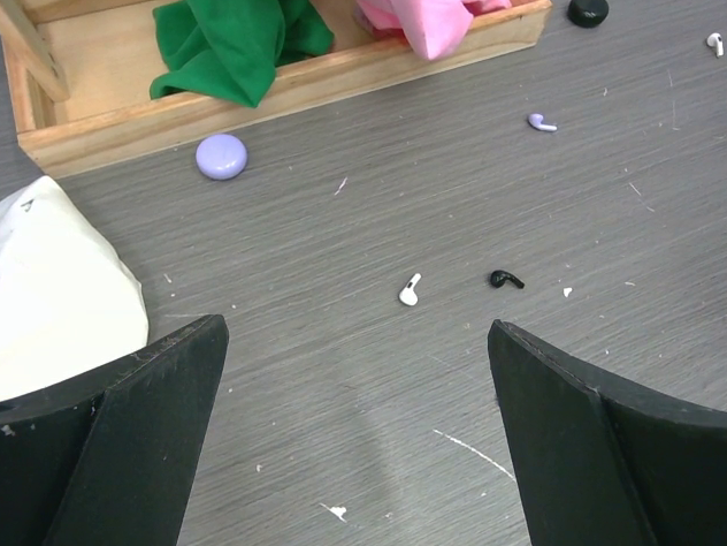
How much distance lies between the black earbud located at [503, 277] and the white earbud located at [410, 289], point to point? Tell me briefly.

roughly 8.8 cm

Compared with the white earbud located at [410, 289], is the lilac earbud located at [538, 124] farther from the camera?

Yes

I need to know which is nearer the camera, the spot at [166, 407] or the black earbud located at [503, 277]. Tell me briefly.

That's the spot at [166, 407].

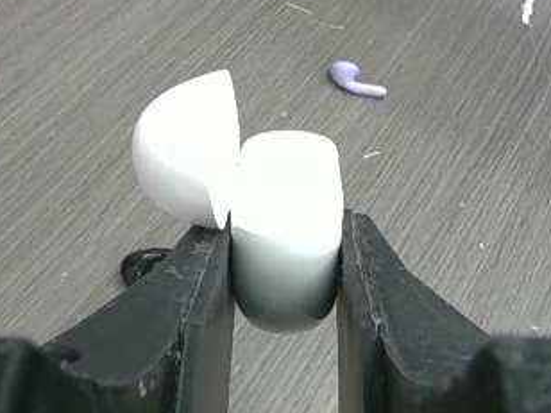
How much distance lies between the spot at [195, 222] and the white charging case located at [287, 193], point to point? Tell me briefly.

roughly 1.7 cm

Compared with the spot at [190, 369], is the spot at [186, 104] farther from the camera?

Yes

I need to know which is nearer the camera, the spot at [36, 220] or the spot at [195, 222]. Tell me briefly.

That's the spot at [195, 222].

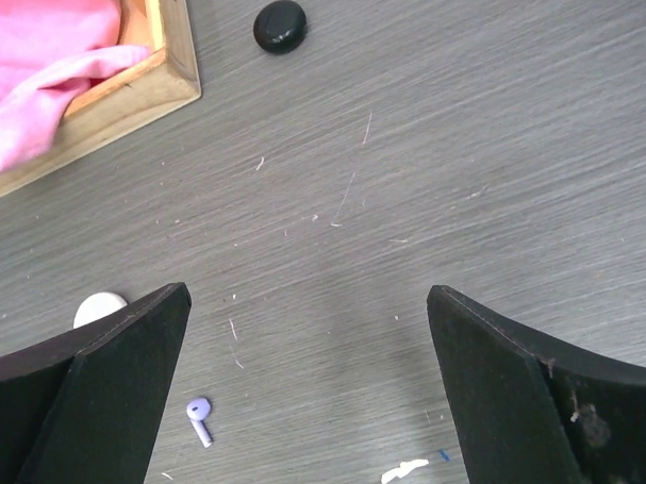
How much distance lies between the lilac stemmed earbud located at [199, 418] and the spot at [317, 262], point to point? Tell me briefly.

roughly 14.0 cm

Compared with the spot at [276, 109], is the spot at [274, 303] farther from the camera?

No

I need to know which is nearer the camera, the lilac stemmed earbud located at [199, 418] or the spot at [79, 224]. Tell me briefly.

That's the lilac stemmed earbud located at [199, 418].

